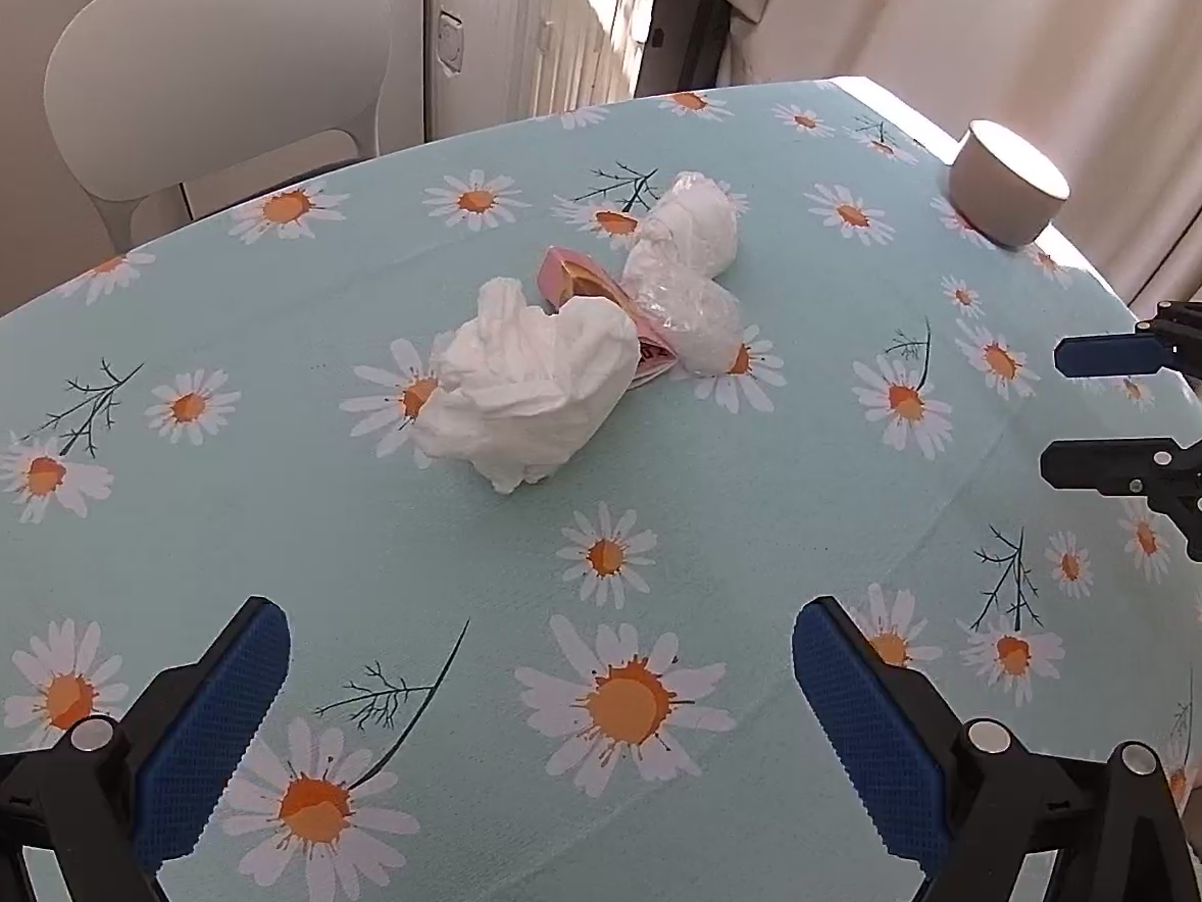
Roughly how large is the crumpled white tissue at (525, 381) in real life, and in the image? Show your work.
Actual size ≈ 6.5 cm
Opposite edges: (471, 464), (580, 298)
Size in the image = √((580 − 471)² + (464 − 298)²) = 199 px
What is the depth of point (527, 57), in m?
0.855
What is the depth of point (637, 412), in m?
0.253
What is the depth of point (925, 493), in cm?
24.5
